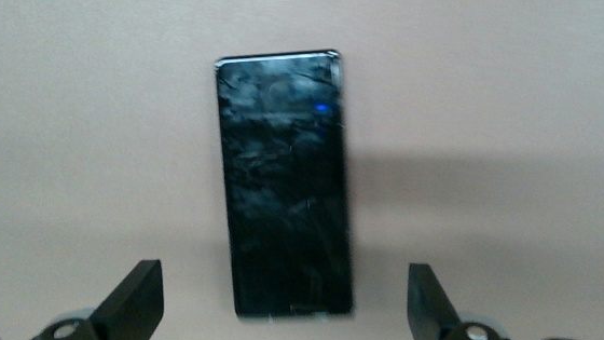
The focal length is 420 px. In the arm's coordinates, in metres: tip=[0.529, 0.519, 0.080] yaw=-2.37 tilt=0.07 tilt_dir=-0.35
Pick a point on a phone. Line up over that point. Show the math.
Phone: at (286, 184)
Where the gripper would land: (299, 222)
Offset right in the image ~ -0.007 m
Offset up in the image ~ 0.022 m
Image right, in the arm's axes = (cos(yaw), sin(yaw)) = (cos(-2.37), sin(-2.37)) = (-0.717, -0.697)
Image up, in the arm's axes = (-sin(yaw), cos(yaw)) = (0.697, -0.717)
Move = offset right * image right + offset up * image up = -0.007 * (-0.717, -0.697) + 0.022 * (0.697, -0.717) = (0.020, -0.011) m
New position = tip + move = (0.529, 0.519) + (0.020, -0.011) = (0.549, 0.508) m
Distance to move = sqrt(0.020**2 + (-0.011)**2) = 0.023 m
Already lined up (within 0.02 m)? 0.023 >= 0.02, so no
